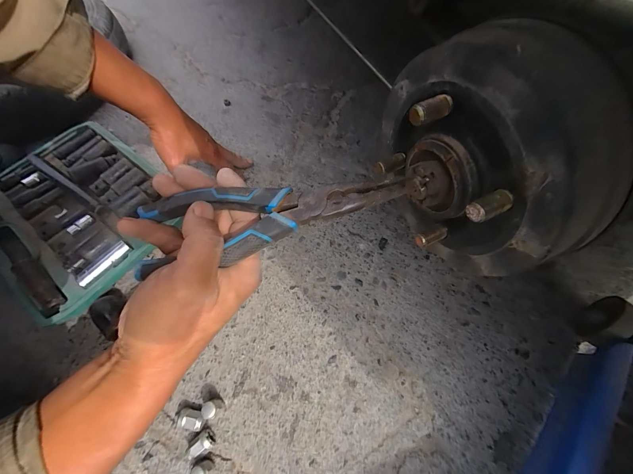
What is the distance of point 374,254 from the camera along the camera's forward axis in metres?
0.444

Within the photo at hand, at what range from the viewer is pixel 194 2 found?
839 mm

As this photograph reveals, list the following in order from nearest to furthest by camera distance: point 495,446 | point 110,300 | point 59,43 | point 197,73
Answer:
point 59,43 → point 495,446 → point 110,300 → point 197,73

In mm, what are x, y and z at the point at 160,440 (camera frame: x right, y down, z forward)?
(-187, 245, 346)

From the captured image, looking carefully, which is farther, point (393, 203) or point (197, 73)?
point (197, 73)

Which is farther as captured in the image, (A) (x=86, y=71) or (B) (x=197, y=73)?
(B) (x=197, y=73)

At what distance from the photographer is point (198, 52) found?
70.2 centimetres

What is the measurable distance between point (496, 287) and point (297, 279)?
29.1 centimetres

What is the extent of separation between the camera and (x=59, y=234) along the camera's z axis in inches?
17.61

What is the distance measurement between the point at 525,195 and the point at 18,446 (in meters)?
0.327

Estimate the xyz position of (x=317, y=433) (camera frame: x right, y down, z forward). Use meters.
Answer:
(0.001, 0.237, 0.345)

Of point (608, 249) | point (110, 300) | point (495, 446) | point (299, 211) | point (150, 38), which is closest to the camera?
point (299, 211)

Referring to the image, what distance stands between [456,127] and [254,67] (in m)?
0.628

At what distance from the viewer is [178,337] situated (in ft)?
0.554

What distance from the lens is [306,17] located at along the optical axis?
0.733m

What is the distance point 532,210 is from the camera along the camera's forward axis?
0.533 ft

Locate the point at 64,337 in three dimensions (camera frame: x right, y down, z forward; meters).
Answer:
(-0.355, 0.142, 0.405)

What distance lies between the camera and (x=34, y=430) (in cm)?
17.2

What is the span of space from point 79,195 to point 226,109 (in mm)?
312

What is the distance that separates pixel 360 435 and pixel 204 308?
286mm

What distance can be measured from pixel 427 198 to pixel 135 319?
0.202 metres

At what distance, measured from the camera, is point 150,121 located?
1.185 feet

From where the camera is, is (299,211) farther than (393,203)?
No
